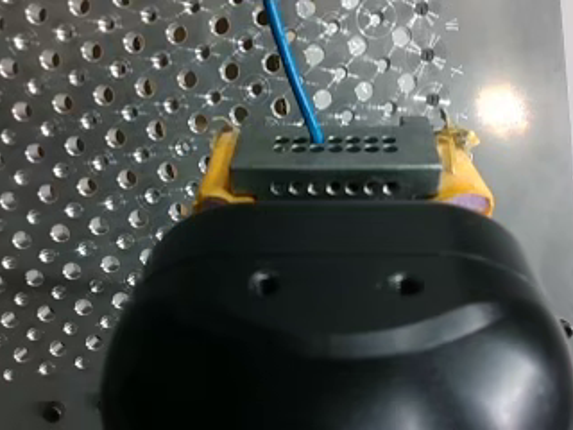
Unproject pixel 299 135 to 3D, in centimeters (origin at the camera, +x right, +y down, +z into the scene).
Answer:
(0.3, -1.9, 12.9)

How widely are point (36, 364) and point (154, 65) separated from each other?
0.554ft

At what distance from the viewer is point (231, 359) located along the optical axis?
0.07 m

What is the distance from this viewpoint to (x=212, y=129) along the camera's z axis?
0.848 feet

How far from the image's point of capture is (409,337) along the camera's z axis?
0.07 metres

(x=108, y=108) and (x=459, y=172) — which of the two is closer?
(x=459, y=172)

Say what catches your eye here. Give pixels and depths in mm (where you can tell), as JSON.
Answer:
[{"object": "black connector", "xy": [332, 160], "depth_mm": 119}, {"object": "blue cable", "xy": [294, 72]}]

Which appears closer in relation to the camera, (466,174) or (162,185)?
(466,174)

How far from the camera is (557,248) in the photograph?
262mm

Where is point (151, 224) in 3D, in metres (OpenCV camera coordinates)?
(-0.067, 0.005, 0.271)

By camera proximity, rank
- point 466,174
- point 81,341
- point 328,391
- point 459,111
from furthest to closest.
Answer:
point 81,341 → point 459,111 → point 466,174 → point 328,391

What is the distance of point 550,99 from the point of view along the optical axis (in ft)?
0.81

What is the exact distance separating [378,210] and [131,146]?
0.642 ft

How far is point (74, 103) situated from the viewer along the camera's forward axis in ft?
0.85

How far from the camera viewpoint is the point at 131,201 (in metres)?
0.27

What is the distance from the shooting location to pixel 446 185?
0.12 m

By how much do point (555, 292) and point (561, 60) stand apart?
0.377 ft
